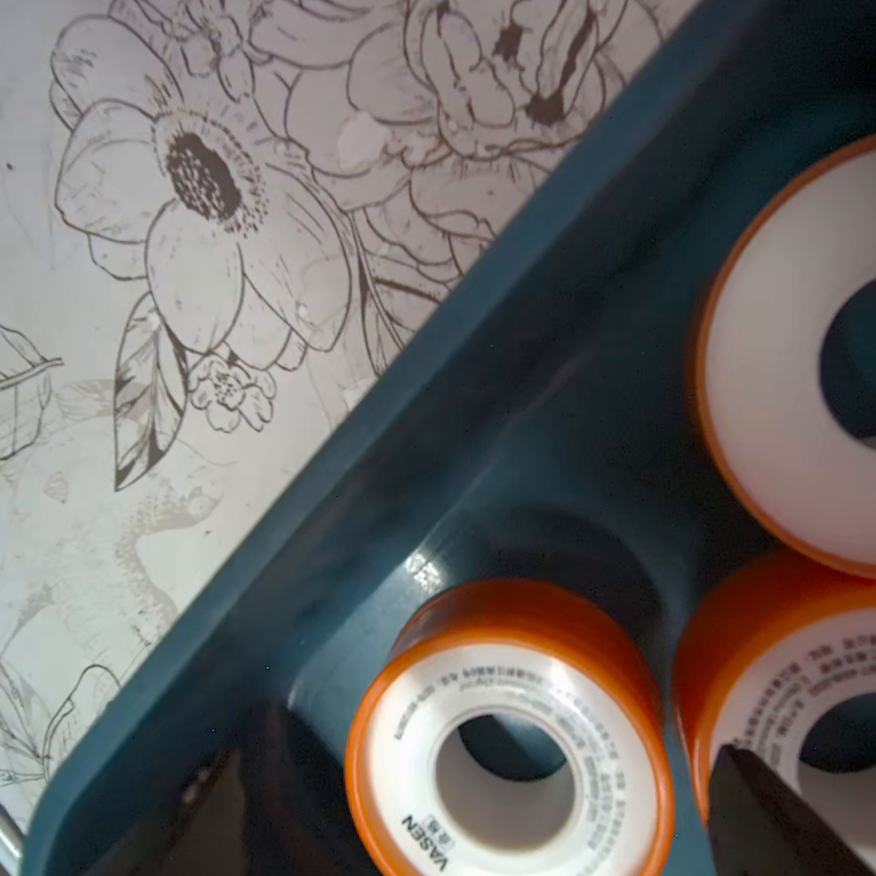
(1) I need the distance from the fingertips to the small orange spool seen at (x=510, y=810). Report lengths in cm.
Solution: Roughly 4.8cm.
